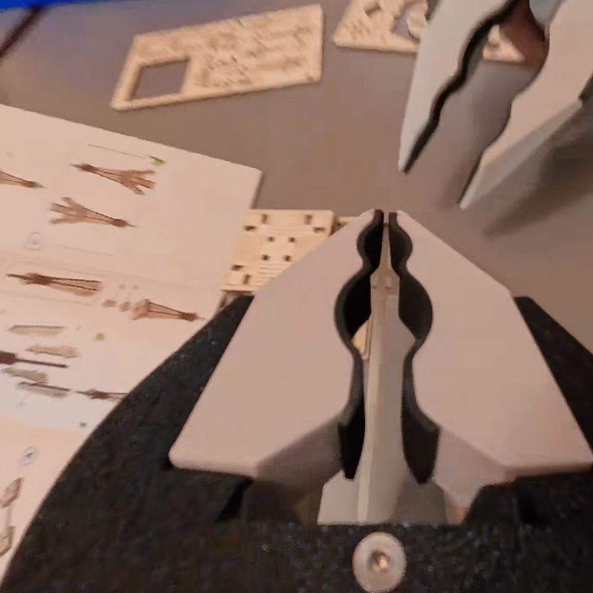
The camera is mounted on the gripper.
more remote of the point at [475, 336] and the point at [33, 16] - The point at [33, 16].
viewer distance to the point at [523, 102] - 16 cm.
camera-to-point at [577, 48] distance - 15 cm.
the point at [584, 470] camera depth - 6 cm.
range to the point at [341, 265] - 11 cm.
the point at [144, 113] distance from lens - 36 cm.
